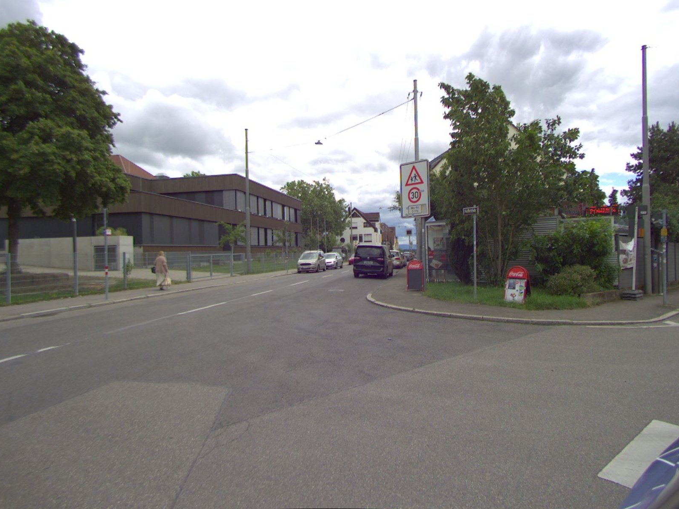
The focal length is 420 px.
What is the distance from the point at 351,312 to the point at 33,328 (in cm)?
678

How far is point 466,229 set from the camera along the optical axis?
14887mm

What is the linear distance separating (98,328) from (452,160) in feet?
36.4

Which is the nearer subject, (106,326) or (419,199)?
(106,326)

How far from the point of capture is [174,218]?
117 feet

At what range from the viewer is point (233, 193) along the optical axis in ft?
157

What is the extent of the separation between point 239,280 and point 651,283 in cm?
1877

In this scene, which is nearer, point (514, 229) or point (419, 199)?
point (514, 229)

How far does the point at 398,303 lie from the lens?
39.7 ft

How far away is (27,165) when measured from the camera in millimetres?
14375

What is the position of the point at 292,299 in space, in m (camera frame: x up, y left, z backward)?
(-1.33, 1.47, -13.04)

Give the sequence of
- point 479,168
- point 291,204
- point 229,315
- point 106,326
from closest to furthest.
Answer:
point 106,326
point 229,315
point 479,168
point 291,204

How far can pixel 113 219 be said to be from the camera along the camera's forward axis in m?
31.7

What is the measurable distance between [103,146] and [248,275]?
1172cm

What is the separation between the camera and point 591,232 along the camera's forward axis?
45.9ft

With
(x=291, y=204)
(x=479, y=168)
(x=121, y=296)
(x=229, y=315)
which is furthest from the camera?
(x=291, y=204)

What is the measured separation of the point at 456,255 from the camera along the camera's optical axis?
16.2 metres

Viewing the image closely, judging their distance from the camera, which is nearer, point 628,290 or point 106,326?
point 106,326

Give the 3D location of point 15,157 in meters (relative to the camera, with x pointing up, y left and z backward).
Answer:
(3.23, 11.20, -14.31)

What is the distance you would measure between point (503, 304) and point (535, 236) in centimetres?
562

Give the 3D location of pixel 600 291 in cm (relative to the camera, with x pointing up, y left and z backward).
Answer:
(-110, -802, -1313)

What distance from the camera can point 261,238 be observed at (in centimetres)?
5528

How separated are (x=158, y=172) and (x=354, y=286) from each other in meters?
44.0
